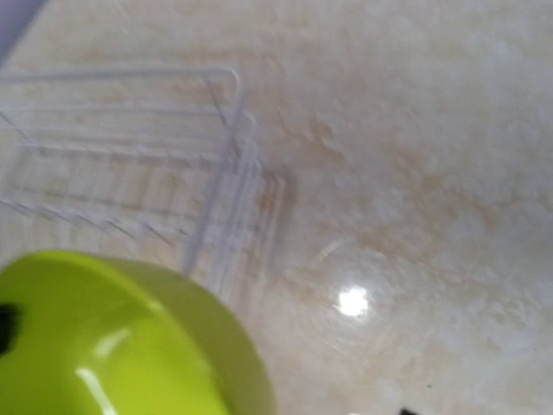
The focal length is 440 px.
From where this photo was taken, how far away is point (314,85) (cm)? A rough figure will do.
Point (314,85) sits about 37 centimetres away.
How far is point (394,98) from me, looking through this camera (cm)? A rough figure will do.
The depth is 34 centimetres.
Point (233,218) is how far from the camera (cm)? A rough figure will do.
The depth is 34 centimetres.
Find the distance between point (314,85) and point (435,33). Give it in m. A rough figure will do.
0.12 metres
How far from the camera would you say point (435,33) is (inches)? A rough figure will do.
Around 14 inches.
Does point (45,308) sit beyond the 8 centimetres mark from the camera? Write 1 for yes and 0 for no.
1
